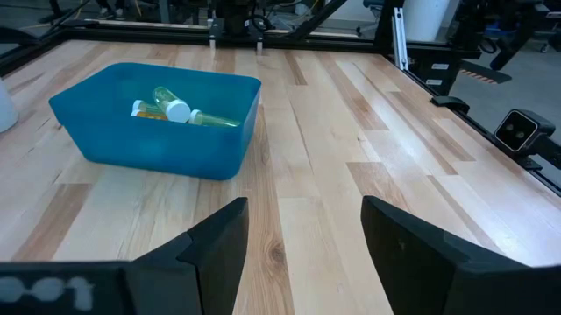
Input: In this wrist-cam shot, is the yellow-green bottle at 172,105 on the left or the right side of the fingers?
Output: Left.
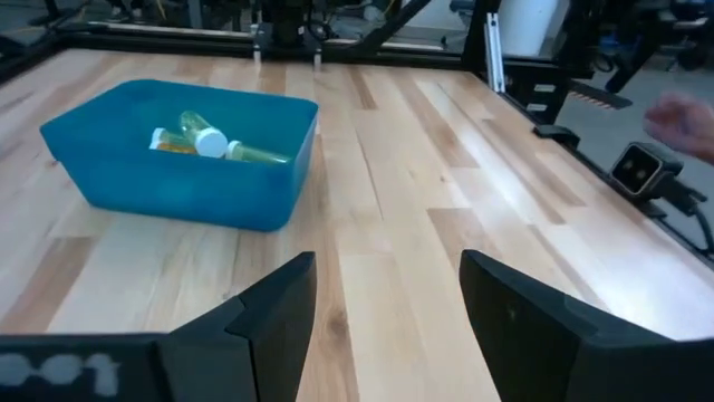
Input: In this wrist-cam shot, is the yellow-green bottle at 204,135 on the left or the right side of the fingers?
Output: Left.
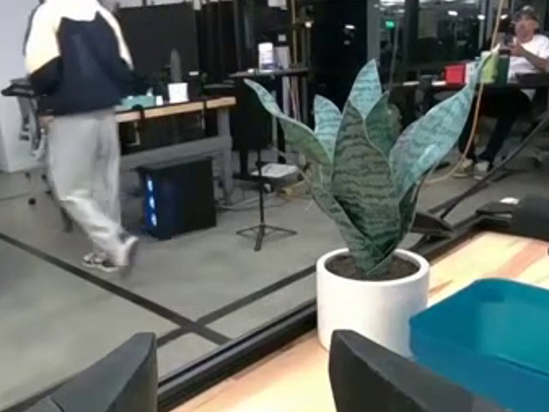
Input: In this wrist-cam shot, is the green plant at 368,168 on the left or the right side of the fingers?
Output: Right.
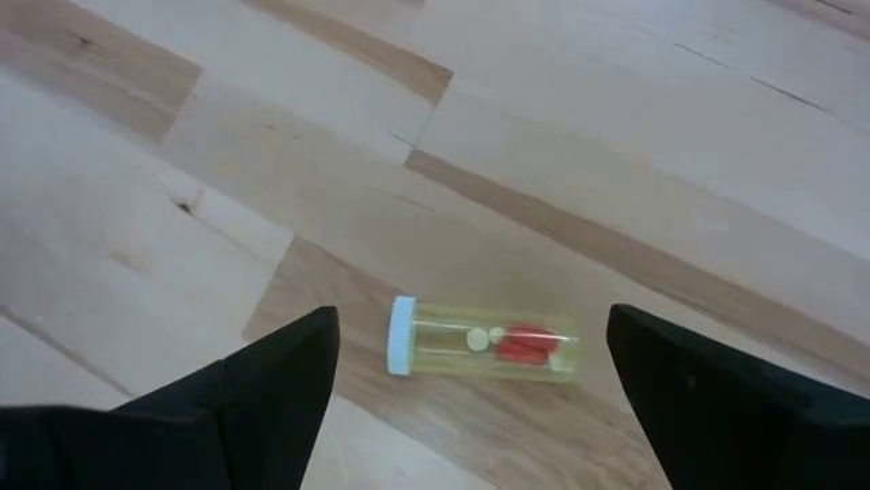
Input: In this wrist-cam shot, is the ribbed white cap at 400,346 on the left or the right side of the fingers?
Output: Left.
